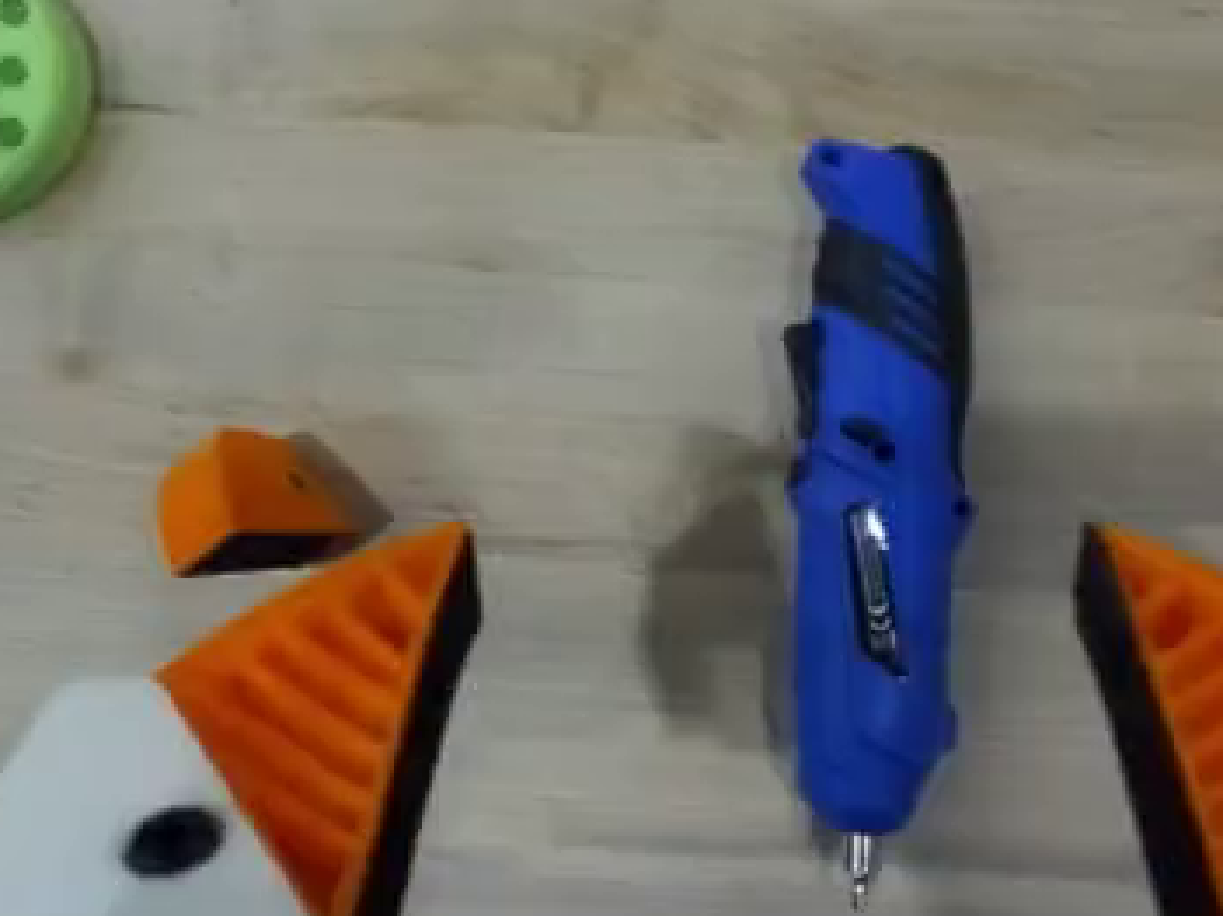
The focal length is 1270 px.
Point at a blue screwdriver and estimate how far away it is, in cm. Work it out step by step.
Pixel: (883, 339)
Opposite edges: (878, 148), (878, 875)
Size in the image = 875 - 148 = 727 px
True size ≈ 22.6 cm
Depth = focal length · true size / size in the image = 1270 · 22.6 / 727 = 39.5 cm
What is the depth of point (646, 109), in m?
0.412
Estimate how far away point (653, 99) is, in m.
0.412
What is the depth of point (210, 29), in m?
0.414
